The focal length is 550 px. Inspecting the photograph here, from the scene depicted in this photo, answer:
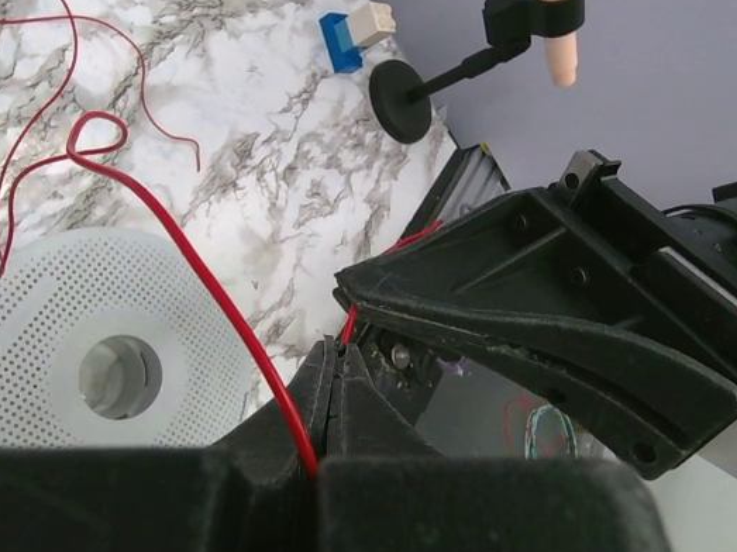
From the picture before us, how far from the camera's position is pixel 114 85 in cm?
45.2

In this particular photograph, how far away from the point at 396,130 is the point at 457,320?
0.57 metres

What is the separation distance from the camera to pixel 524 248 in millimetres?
189

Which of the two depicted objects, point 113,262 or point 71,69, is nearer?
point 113,262

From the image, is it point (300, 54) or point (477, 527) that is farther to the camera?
point (300, 54)

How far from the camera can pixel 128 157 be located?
45.1cm

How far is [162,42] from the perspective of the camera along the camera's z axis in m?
0.49

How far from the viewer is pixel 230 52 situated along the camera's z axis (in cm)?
54.4

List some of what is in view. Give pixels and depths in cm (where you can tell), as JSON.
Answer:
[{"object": "thin dark-red wire", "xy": [189, 252]}, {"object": "marble table", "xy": [257, 82], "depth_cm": 56.2}, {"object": "pale perforated spool", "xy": [19, 348], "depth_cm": 31.4}]

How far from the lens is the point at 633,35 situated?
668 mm

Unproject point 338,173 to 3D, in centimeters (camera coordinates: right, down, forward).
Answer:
(-3.4, -11.6, 63.1)

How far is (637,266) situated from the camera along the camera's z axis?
18.0cm

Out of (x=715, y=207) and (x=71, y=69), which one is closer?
(x=715, y=207)

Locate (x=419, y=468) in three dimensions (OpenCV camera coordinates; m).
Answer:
(0.003, 0.012, 0.033)

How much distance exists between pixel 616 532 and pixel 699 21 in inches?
29.91

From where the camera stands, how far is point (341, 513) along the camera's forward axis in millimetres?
32

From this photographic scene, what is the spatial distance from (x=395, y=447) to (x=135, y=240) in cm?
34.2

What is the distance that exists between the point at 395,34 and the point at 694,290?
71.6 cm
